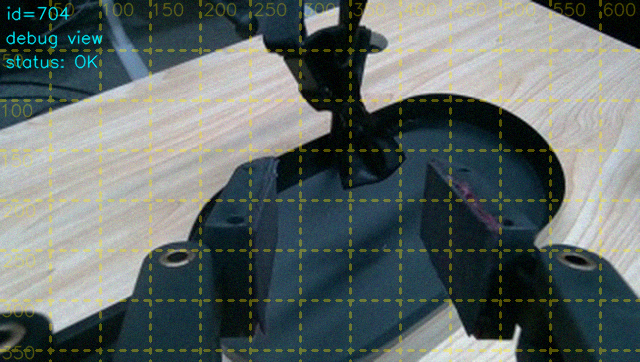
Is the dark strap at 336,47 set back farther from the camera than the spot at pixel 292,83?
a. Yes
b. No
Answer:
b
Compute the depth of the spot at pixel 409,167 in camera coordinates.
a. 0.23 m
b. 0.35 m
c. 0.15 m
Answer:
b
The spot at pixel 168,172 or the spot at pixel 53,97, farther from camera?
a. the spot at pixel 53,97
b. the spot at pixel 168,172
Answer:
a
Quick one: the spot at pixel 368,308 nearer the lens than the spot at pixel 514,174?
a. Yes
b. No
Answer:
a
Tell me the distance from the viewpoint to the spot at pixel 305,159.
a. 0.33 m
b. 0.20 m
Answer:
a
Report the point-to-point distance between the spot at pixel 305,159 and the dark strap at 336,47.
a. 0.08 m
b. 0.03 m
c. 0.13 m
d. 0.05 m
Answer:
c
